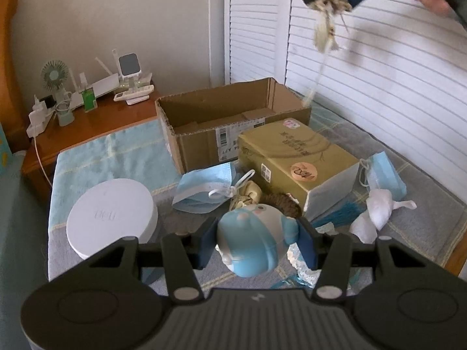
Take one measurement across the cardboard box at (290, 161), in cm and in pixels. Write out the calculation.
True size ≈ 15.8 cm
Endpoints: (243, 132), (345, 196)
Size in the image = sqrt((345 - 243)^2 + (196 - 132)^2) = 120 px
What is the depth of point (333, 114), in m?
0.496
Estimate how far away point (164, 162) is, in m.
0.364
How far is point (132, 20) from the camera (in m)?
0.720
